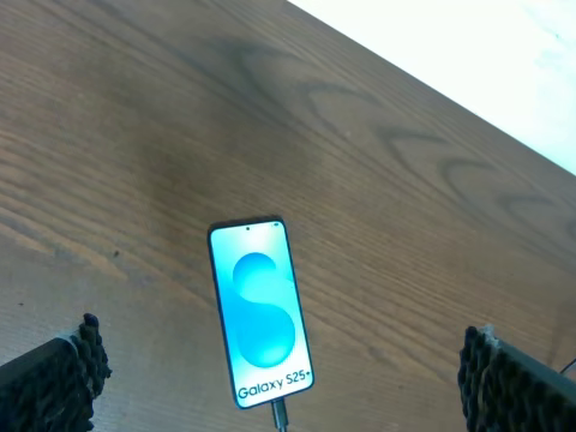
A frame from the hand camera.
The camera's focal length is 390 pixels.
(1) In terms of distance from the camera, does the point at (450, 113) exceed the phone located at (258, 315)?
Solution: Yes.
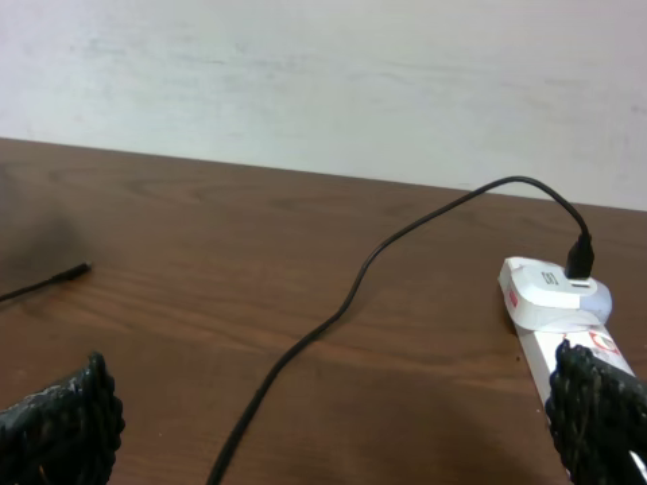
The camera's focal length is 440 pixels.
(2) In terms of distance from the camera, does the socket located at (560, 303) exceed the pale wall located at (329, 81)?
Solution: No.
